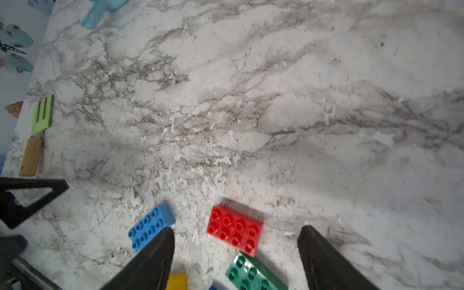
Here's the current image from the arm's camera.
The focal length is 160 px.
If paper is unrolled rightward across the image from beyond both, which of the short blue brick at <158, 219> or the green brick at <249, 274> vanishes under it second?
The green brick.
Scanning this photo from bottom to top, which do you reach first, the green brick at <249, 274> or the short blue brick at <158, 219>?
The green brick.
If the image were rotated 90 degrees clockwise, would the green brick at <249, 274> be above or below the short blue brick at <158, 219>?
Below.
